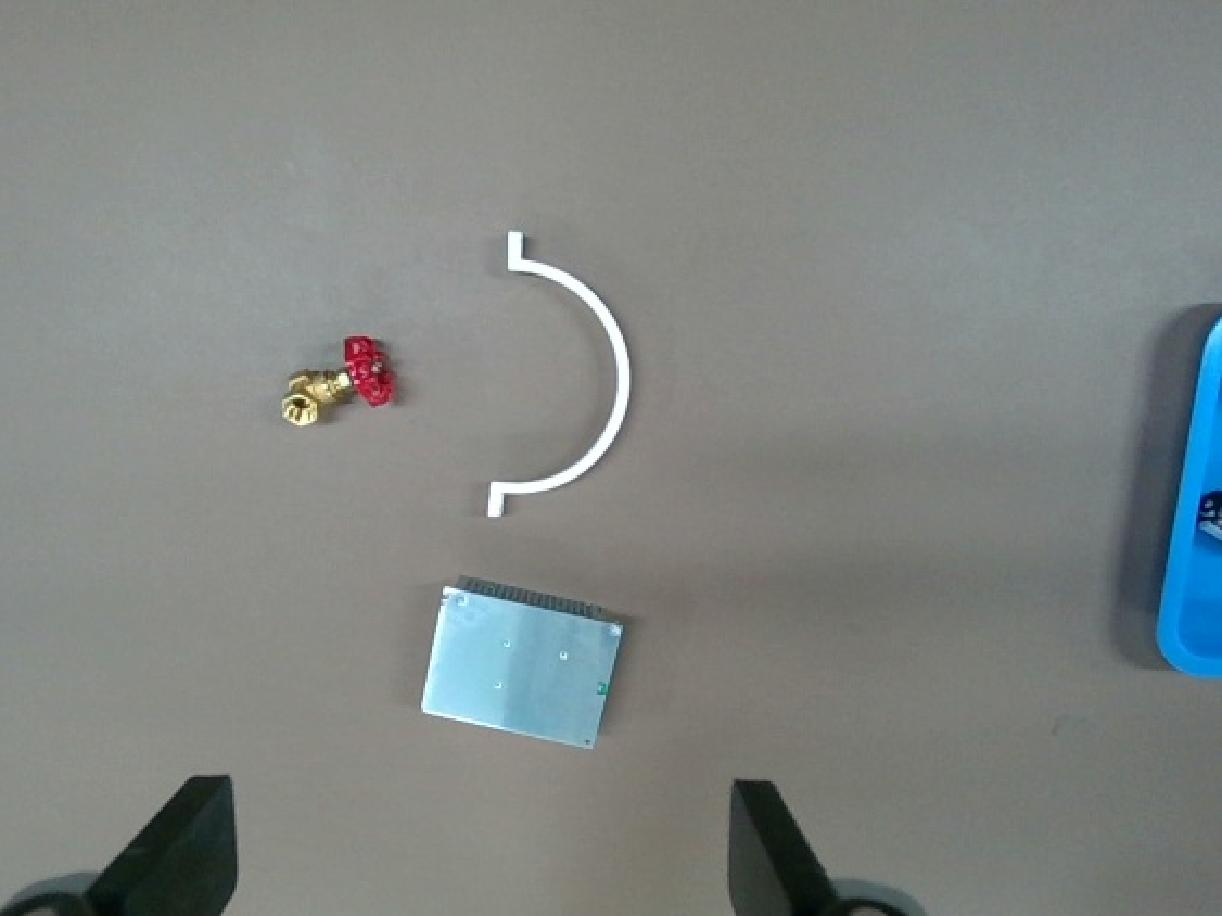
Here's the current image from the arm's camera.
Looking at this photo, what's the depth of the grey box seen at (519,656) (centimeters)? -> 60.6
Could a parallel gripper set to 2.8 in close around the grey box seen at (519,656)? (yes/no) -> no
